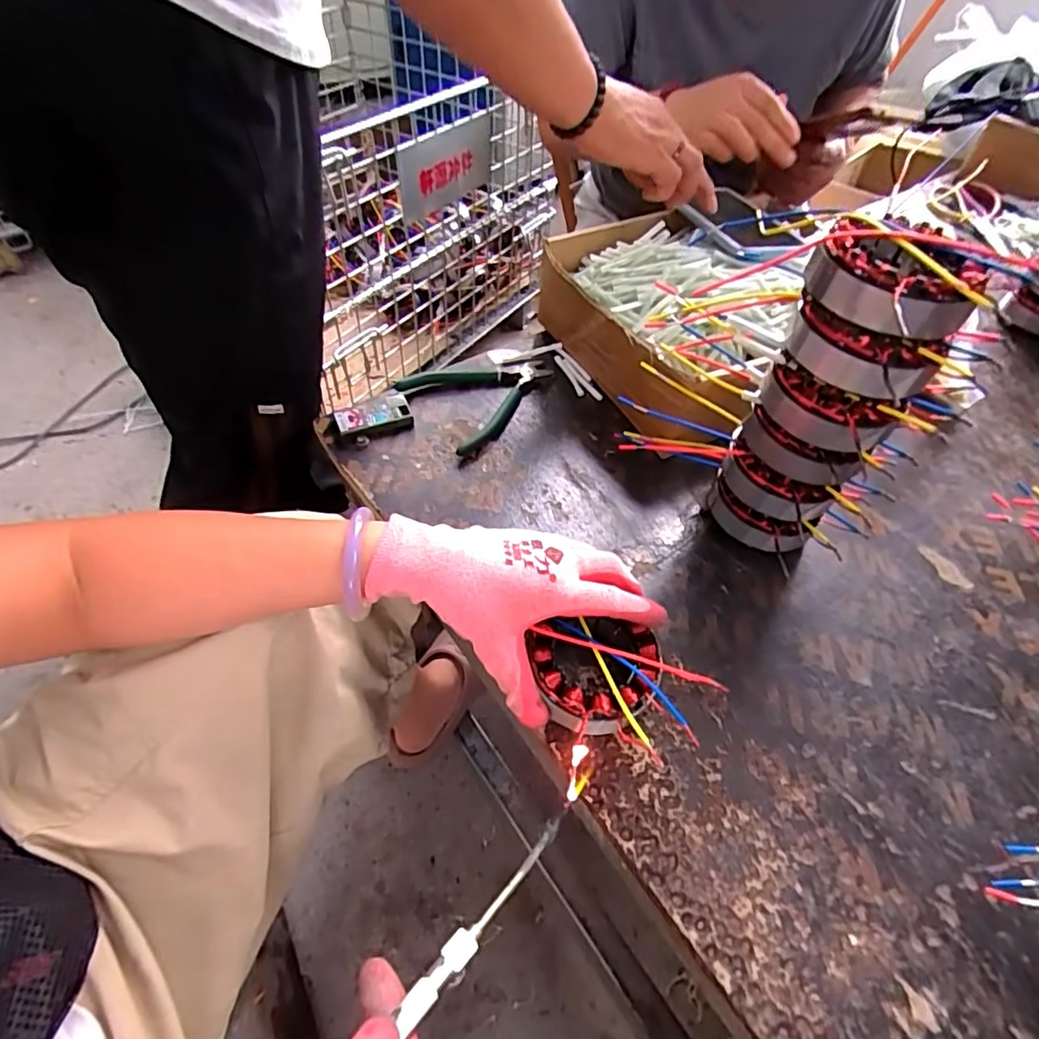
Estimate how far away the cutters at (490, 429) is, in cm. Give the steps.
Edges: (456, 457), (549, 371)
Real span ~ 12.2 cm
Span in pixels = sqrt((549 - 456)**2 + (457 - 371)**2) = 127 px
Focal length ~ 570 px
Distance = focal length * real span / span in pixels = 570 * 12.2 / 127 = 54.8 cm
